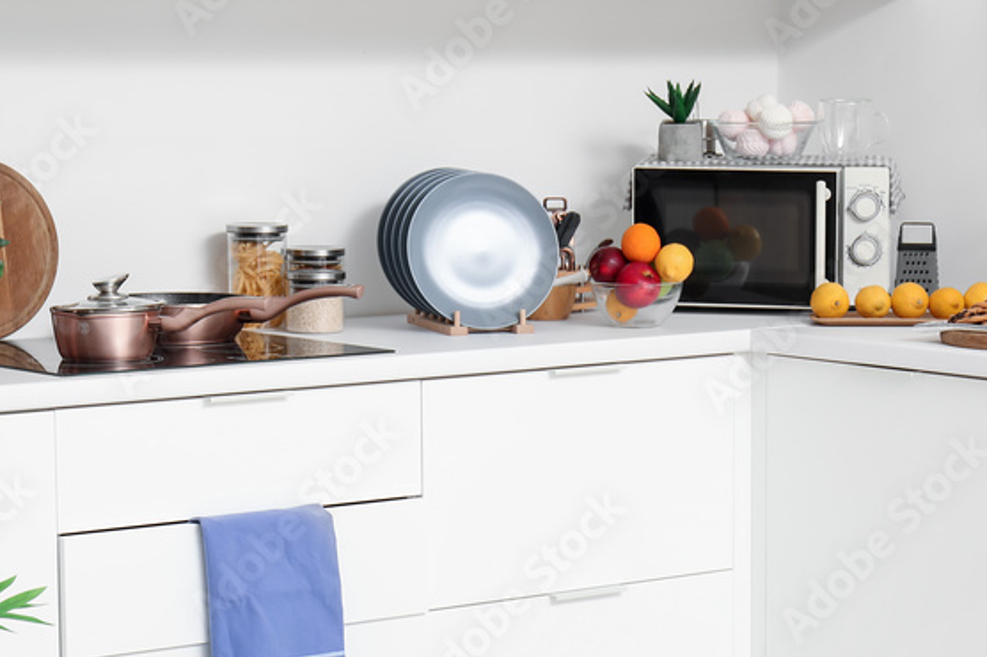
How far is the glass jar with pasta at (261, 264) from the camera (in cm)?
370.7
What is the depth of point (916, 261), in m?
4.088
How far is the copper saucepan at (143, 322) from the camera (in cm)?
315.0
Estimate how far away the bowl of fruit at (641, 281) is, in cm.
370.9
